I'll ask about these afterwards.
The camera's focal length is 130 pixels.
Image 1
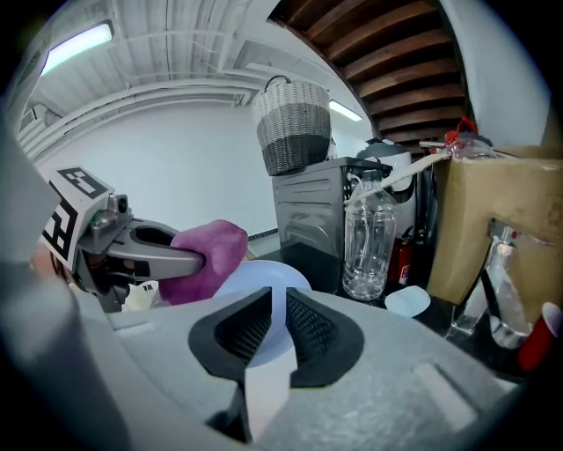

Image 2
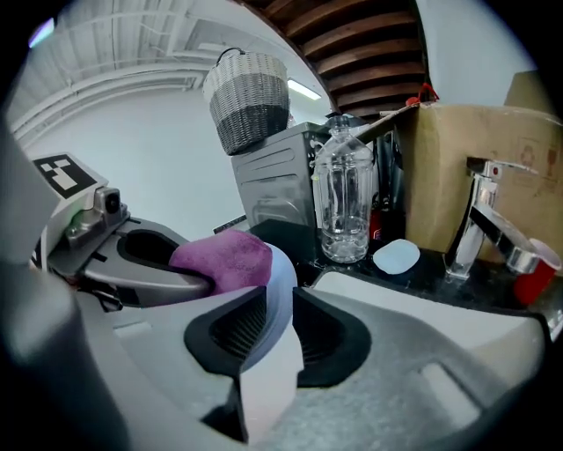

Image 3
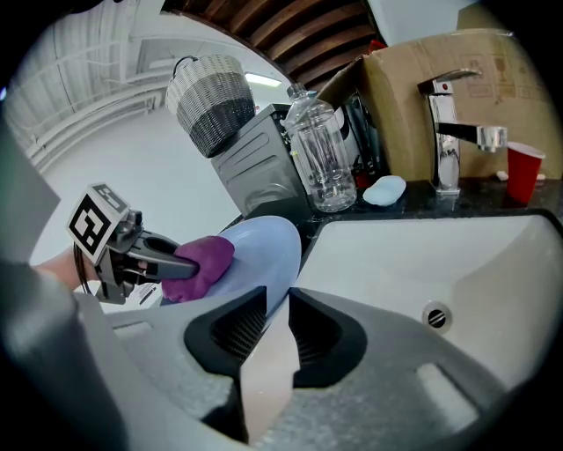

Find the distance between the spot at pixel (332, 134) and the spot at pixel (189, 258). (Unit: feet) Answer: 1 ft
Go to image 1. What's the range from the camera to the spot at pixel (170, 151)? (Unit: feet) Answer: 4 ft
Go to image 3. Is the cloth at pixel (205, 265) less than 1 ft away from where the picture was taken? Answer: yes
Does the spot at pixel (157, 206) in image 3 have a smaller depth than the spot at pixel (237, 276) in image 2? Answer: no
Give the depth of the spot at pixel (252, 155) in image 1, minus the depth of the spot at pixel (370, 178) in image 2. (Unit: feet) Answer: 6 ft
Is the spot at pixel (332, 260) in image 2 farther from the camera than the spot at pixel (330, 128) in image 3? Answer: yes
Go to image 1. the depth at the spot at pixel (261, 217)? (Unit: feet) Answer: 7 ft
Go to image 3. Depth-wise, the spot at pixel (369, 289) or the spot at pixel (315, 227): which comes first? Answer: the spot at pixel (369, 289)
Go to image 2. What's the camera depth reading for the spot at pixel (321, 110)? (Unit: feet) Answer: 10 ft
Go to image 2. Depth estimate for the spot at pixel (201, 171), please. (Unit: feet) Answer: 5 ft
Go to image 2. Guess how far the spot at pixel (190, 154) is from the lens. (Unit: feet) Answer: 5 ft
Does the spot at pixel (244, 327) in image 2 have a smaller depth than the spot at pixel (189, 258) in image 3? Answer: yes
